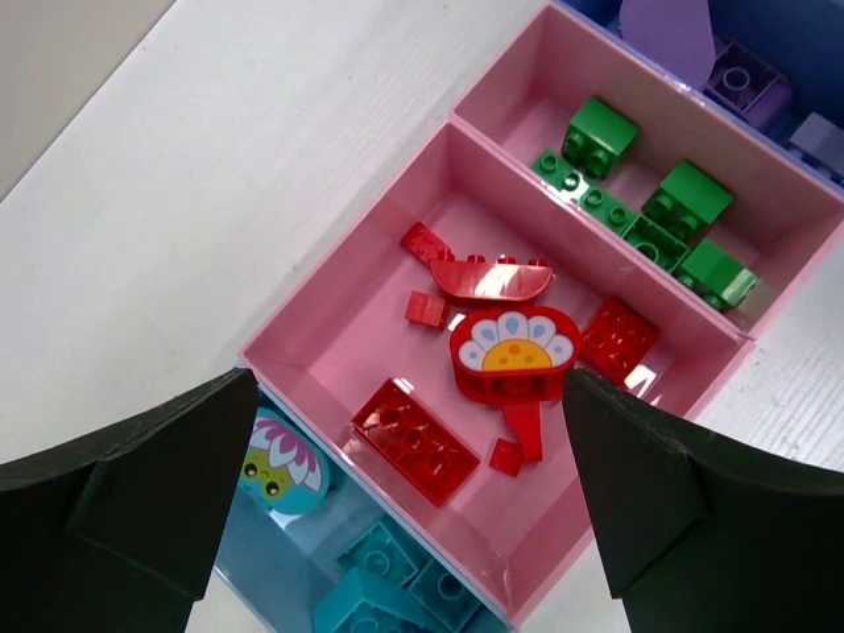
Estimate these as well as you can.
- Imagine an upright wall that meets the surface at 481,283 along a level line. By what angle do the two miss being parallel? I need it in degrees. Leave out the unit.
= 89
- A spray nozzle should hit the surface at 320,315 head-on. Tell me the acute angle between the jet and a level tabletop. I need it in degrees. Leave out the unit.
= 1
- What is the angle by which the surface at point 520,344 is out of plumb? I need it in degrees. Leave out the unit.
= 68
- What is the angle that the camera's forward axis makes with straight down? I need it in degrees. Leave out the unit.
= 12
